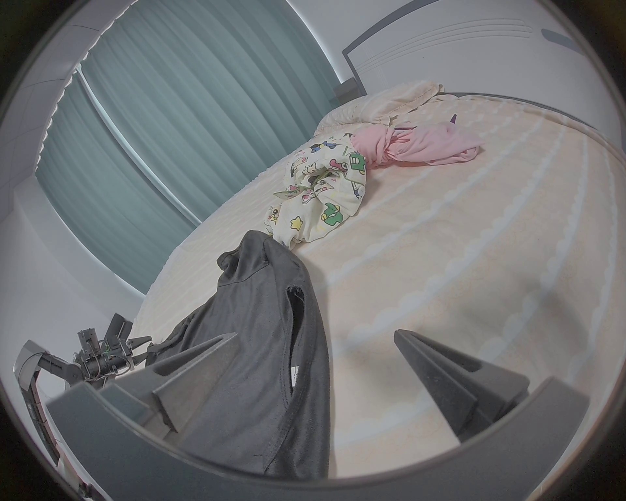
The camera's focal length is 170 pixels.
Between the point at (325,288) and the point at (190,326), the one that lies farther from the camera is the point at (190,326).
Comparing the point at (366,240) and the point at (306,285), the more distant object is the point at (366,240).
From the lens, the point at (352,160) is about 24 cm away.
The distance of the point at (366,240) from the point at (440,165) is about 21 cm.
The point at (440,165) and the point at (333,326) differ in depth, and the closer of them is the point at (333,326).
A string stretched from the point at (306,285) to the point at (333,326) would measure 5 cm.
Between the point at (325,288) and the point at (190,326), the distance is 29 cm.
